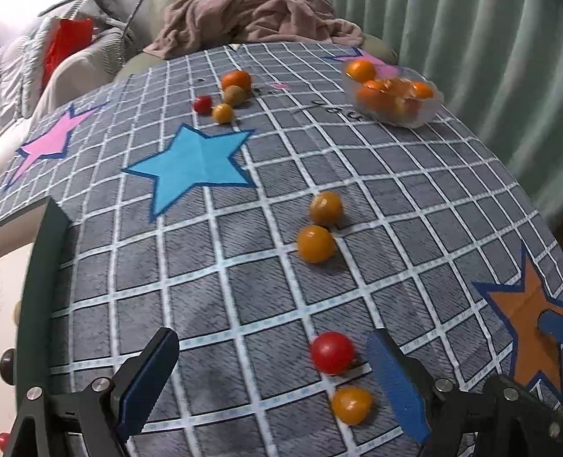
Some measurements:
Q: How much more depth does pixel [298, 191] have than pixel [303, 408]? Give it in cm.
A: 8.8 cm
Q: At what distance from the camera does pixel [178, 373] appear? Give it in cm.
A: 11.8 cm
Q: From the camera, how far is pixel [268, 418]? Give it in cm.
A: 10.6 cm
Q: Depth of pixel [65, 150] from the viewer? Give it in cm.
A: 26.0 cm
